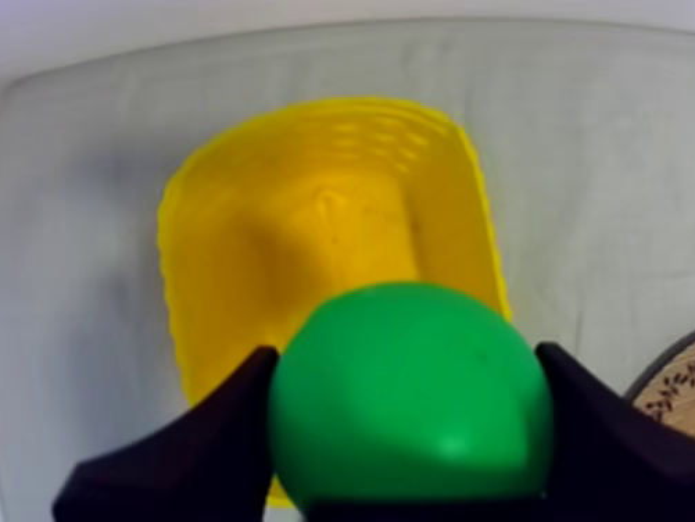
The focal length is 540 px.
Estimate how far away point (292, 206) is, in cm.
39.1
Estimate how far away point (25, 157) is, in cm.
41.5
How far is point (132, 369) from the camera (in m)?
0.405
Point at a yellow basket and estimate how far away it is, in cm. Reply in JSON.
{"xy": [325, 203], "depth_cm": 39.5}
